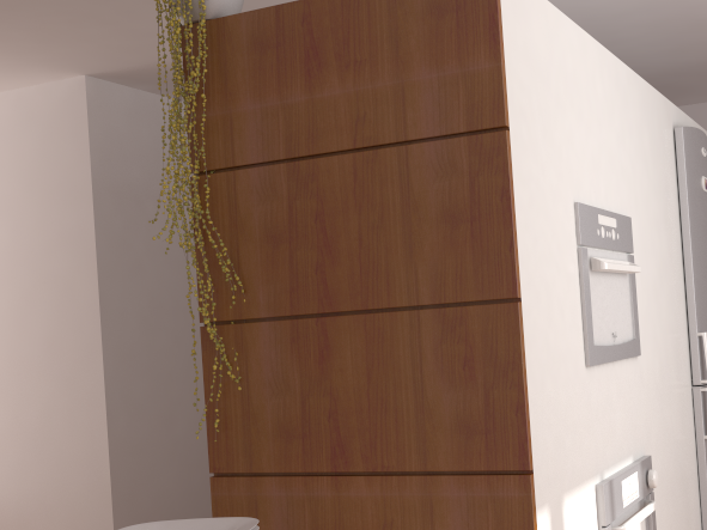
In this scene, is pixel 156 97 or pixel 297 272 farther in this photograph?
pixel 156 97

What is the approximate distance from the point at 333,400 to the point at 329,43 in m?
0.89

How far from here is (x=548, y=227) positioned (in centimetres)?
268

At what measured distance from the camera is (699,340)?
4174 millimetres

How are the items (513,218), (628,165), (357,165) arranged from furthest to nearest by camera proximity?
(628,165)
(357,165)
(513,218)

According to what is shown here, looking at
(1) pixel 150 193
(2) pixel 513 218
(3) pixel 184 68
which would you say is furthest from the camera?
(1) pixel 150 193

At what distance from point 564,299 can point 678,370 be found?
145 centimetres

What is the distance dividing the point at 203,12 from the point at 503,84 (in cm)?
87

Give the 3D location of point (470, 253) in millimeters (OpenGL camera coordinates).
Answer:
(277, 28, -2491)

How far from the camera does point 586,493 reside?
278 centimetres

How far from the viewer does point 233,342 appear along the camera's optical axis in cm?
280

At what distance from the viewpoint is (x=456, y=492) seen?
2491 millimetres

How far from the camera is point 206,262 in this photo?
2.85m

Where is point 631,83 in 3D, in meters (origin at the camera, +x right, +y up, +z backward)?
(0.96, 0.63, -3.63)

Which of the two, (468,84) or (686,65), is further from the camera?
(686,65)

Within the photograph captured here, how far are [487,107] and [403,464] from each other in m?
0.88

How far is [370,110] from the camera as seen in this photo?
2.63 metres

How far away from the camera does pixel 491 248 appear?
247 cm

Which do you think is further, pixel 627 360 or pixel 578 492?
pixel 627 360

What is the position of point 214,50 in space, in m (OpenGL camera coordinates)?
(-0.36, 0.56, -2.85)

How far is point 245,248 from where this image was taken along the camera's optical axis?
2.79 metres

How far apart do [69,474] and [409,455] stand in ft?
10.6

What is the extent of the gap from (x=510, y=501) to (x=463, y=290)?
0.51 meters
